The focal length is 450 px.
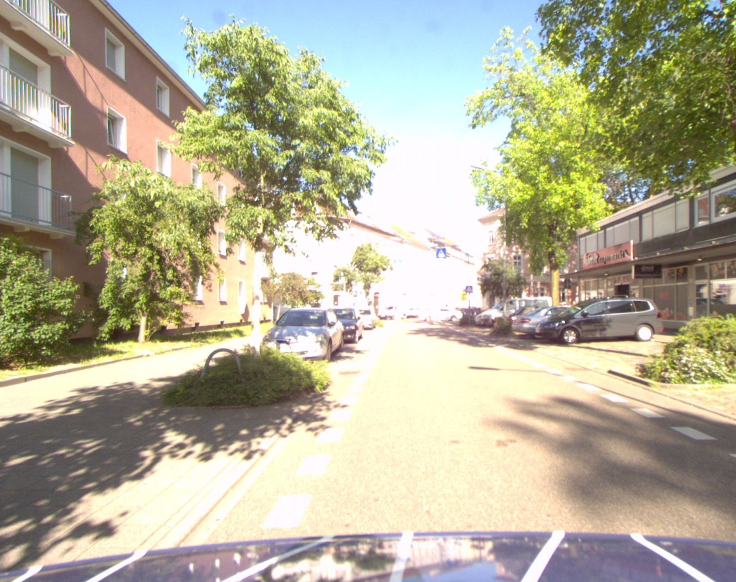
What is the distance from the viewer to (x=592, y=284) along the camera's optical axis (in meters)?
31.4

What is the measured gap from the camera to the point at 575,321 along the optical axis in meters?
16.1

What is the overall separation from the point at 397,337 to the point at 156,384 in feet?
43.9

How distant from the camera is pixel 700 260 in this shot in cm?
1804

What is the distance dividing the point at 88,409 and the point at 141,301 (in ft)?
26.8

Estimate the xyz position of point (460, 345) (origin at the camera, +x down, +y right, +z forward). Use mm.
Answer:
(2139, 3748, 17099)

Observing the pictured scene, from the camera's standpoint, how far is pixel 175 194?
26.0 feet

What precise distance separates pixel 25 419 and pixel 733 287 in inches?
909

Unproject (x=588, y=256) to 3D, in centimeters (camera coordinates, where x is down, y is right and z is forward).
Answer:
(-217, 1418, 2715)

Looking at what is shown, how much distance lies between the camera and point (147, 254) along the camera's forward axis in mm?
14236

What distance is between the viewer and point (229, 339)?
65.2 feet

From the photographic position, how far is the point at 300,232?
842 centimetres

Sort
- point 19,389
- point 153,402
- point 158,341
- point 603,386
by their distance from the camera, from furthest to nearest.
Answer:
1. point 158,341
2. point 19,389
3. point 603,386
4. point 153,402

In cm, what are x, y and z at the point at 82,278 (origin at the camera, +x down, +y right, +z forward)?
(-39, -938, 1593)

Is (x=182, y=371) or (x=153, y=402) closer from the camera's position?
(x=153, y=402)

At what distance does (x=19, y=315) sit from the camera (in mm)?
9736

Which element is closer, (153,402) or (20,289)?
(153,402)

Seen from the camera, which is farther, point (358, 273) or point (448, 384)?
point (358, 273)

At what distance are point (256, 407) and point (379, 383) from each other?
10.7ft

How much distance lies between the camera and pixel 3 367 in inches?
425

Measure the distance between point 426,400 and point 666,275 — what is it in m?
21.1

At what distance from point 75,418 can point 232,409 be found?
7.50ft

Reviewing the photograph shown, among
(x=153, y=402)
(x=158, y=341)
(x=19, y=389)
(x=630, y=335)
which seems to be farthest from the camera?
(x=158, y=341)
